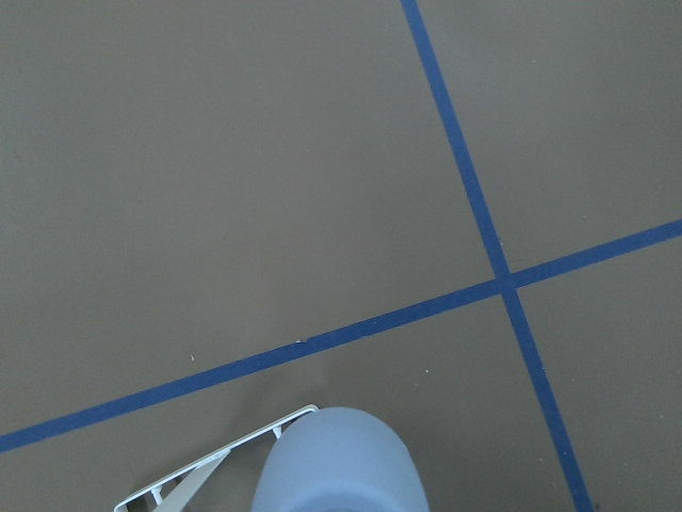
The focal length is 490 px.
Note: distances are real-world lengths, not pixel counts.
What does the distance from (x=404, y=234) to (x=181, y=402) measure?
0.179 m

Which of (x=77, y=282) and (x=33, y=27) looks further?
(x=33, y=27)

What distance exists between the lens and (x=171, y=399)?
313mm

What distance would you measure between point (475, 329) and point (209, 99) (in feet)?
0.769

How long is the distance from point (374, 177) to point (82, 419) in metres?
0.243

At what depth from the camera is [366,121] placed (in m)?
0.335

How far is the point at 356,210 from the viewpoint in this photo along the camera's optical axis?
1.074ft

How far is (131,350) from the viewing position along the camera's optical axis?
317 mm

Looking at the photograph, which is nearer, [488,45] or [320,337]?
[320,337]

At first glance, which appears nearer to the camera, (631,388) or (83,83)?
(631,388)

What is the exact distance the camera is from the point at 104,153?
1.091 feet

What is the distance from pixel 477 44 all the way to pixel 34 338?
354 mm

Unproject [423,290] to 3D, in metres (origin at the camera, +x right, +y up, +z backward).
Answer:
(0.054, -0.021, -0.321)

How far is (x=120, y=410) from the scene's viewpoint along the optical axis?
0.312m

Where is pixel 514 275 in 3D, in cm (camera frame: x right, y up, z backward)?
(11.3, -1.1, -32.2)

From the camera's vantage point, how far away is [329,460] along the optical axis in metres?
0.172

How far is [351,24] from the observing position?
34.3cm

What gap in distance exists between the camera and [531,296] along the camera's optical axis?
0.320m

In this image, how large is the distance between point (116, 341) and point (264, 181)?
141 mm

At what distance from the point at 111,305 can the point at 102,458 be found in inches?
3.74

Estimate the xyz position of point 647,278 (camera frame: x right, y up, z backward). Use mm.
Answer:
(199, -14, -321)
